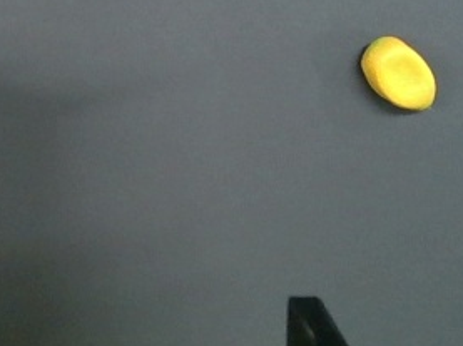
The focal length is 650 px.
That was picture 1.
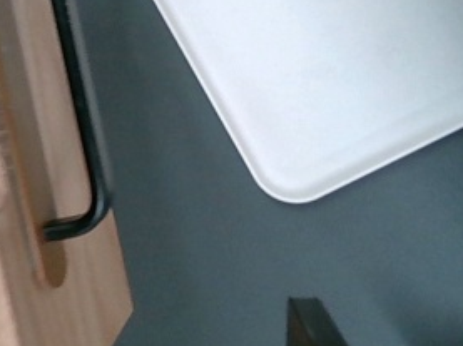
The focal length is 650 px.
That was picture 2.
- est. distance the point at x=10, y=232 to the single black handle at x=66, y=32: 81 mm
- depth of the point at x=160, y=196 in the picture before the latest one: 701 mm
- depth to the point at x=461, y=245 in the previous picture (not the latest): 759 mm
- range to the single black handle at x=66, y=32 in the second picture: 243 mm
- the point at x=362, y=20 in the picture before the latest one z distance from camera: 676 mm
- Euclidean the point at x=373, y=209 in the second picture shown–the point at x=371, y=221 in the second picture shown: 9 mm
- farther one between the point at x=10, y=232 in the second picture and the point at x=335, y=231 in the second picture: the point at x=335, y=231 in the second picture
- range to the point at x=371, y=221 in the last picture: 519 mm
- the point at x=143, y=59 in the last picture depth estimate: 512 mm
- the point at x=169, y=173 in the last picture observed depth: 529 mm
